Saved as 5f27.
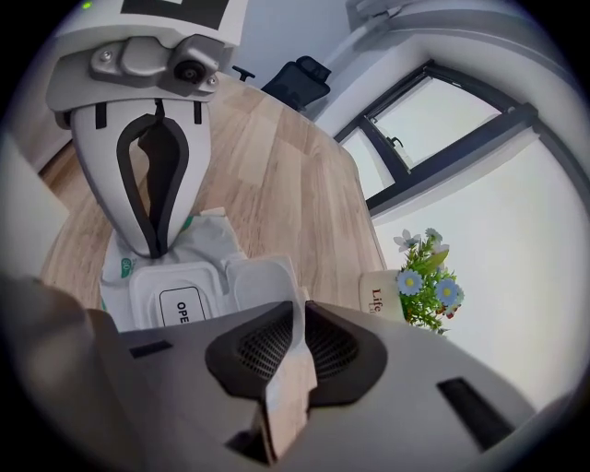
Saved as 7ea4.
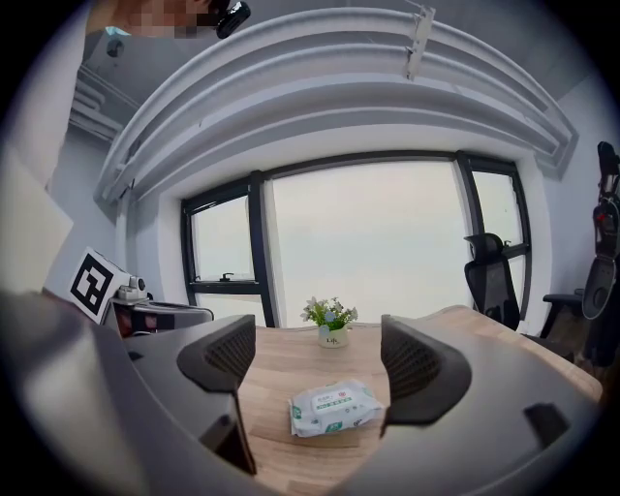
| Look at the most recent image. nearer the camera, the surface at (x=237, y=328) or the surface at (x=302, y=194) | The surface at (x=237, y=328) |
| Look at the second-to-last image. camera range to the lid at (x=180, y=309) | 2.7 inches |
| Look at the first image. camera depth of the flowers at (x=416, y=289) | 5.9 inches |
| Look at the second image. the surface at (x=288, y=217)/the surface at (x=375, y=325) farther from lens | The surface at (x=288, y=217) |
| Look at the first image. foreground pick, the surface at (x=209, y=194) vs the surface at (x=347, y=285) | The surface at (x=209, y=194) |
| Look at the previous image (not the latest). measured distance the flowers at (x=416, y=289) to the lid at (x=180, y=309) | 9.9 inches |
